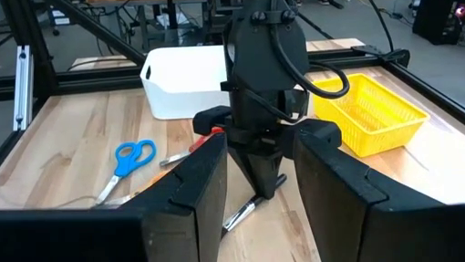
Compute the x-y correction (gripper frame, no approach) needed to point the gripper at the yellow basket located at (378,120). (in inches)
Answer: Go 8.7 inches right and 6.0 inches down.
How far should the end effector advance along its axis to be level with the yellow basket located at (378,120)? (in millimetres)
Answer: 349 millimetres more.
